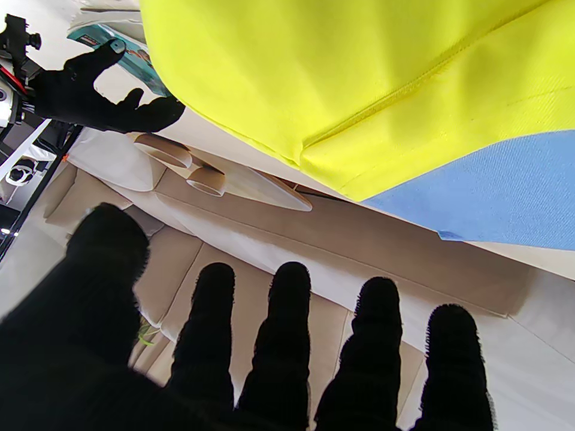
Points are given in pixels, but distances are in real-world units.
Euclidean the point at 292,78–the point at 480,126:
4 in.
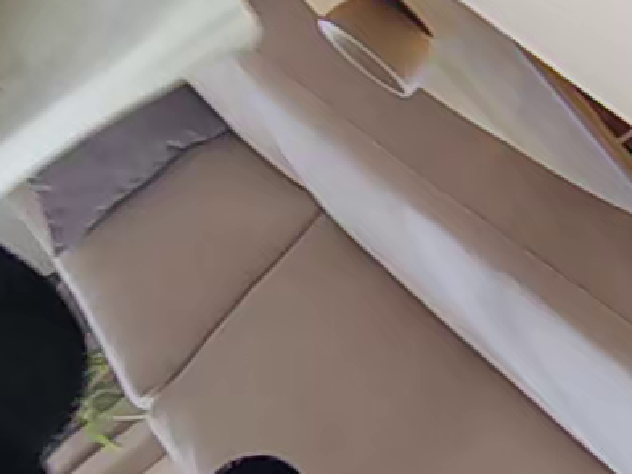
Euclidean the point at 584,439–the point at 319,278:
10 in.
